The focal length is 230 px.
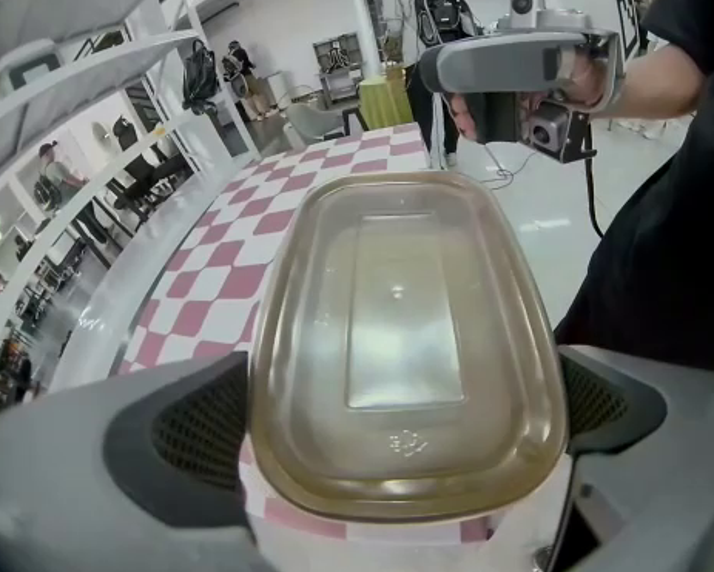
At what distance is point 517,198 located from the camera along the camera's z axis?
1.281 m

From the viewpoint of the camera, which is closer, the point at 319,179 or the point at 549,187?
the point at 319,179

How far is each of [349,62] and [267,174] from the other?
497.1 centimetres

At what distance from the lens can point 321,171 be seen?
54.1 centimetres

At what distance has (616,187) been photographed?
0.976m

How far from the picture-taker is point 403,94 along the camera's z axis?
1.408 metres

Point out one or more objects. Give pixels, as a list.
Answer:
- container (404, 329)

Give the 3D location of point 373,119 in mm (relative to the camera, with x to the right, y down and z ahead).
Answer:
(87, -1405, 1658)

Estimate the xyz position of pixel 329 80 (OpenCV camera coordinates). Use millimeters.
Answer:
(-816, -4188, 3764)

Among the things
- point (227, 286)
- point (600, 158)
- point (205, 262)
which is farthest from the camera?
point (600, 158)

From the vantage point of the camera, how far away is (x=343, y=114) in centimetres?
138.2

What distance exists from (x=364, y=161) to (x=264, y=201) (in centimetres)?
26.4

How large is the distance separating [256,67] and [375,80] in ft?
15.242

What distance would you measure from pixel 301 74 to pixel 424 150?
219.33 inches

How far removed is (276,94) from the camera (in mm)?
4162

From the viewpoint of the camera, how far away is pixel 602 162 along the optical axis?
44.45 inches

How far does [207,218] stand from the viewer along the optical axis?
0.609 m

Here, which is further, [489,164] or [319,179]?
[489,164]
